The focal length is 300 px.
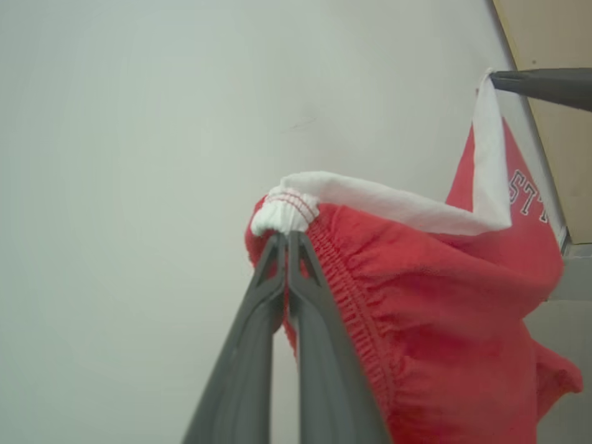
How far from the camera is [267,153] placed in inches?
19.15

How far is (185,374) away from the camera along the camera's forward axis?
0.353 m

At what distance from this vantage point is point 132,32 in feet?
1.283

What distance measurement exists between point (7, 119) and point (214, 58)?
0.275 meters

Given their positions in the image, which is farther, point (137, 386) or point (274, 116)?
point (274, 116)

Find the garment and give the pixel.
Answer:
(443,321)

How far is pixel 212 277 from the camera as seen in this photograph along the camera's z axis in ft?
1.315

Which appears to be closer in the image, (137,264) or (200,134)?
(137,264)

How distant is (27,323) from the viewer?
27.8 centimetres

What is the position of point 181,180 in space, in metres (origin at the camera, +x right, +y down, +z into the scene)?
(-0.153, -0.056, 0.402)

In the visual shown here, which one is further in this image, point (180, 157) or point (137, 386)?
point (180, 157)

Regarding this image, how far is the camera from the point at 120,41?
0.380 m

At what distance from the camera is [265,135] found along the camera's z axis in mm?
492

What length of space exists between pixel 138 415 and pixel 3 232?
240 millimetres

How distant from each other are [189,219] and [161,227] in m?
0.038

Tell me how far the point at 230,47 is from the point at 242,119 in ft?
0.374

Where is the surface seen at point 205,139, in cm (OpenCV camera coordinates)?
(-12.8, -11.7, 43.1)

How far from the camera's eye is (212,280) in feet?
1.313
